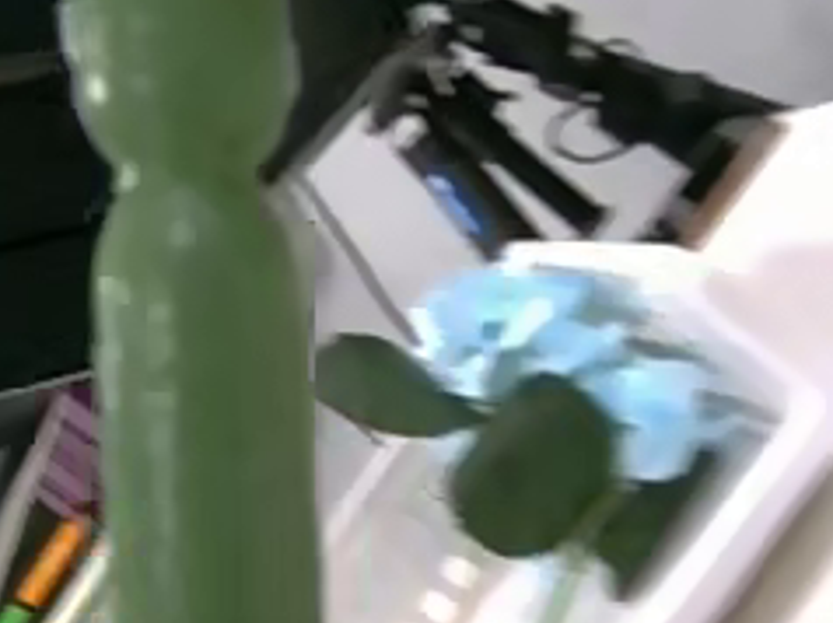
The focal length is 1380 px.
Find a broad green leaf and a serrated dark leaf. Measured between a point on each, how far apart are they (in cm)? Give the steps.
Broad green leaf: at (372, 383), depth ≈ 67.2 cm
Serrated dark leaf: at (540, 463), depth ≈ 65.3 cm
Offset across the image ≈ 8.7 cm
Depth offset = 67.2 - 65.3 = 1.9 cm
Distance = sqrt(offset across the image^2 + depth offset^2) = sqrt(8.7^2 + 1.9^2) = 8.9 cm
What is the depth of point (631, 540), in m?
0.670
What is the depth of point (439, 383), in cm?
68.7
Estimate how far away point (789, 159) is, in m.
0.860
